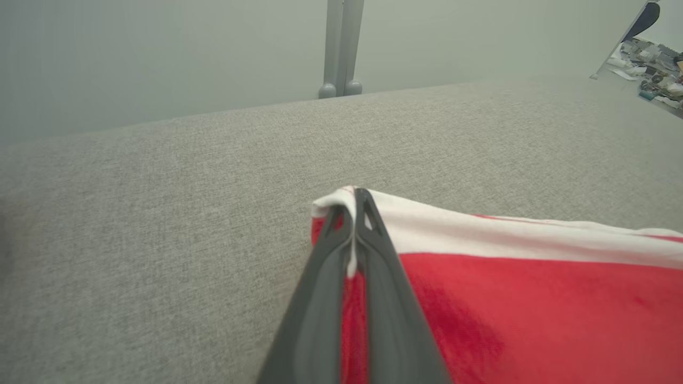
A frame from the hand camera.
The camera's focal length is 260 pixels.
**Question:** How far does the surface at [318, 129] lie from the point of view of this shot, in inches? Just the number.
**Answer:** 8.6

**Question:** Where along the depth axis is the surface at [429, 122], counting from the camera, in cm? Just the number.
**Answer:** 24.4

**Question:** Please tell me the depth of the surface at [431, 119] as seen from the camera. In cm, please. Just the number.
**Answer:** 25.0

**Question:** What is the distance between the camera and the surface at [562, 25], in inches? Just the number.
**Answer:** 27.1

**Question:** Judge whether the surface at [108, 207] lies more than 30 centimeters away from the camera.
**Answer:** no

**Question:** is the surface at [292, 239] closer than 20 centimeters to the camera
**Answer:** yes

